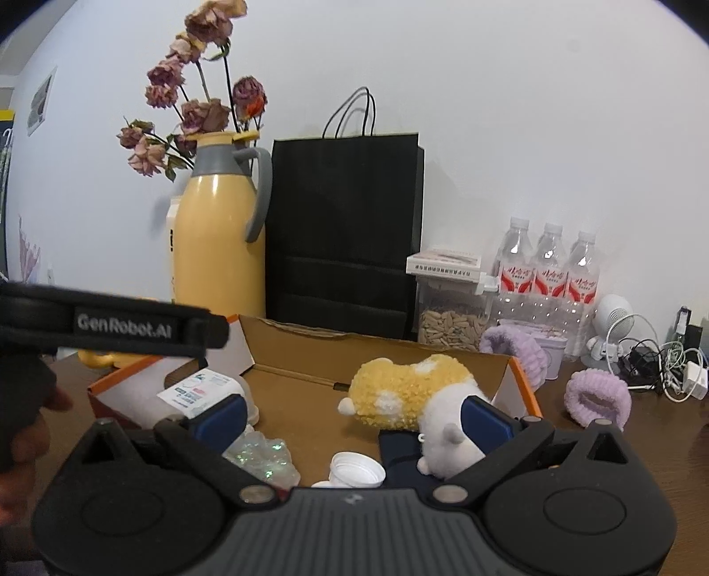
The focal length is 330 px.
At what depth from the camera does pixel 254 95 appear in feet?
1.249

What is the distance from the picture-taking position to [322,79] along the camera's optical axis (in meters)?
0.514

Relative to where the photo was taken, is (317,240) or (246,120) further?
(317,240)

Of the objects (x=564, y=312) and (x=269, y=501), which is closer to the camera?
(x=269, y=501)

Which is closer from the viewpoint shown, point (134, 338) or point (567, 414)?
point (134, 338)

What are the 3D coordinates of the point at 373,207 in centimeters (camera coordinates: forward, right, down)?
(45.2, 2.6, -16.1)

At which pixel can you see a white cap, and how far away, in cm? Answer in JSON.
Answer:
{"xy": [357, 472], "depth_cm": 20.5}

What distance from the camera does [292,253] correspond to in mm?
518

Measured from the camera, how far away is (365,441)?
283 millimetres

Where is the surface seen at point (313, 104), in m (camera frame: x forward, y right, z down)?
(0.534, -0.081, -0.414)

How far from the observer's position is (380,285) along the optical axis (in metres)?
0.476

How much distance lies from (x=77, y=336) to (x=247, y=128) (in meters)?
0.392

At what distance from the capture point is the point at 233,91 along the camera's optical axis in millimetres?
383

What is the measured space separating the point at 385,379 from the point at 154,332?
18.2 centimetres

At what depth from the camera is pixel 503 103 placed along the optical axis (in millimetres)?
436

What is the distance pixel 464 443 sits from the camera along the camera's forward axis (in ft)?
0.591

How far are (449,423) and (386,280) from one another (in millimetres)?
305

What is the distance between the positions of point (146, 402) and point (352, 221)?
0.363 meters
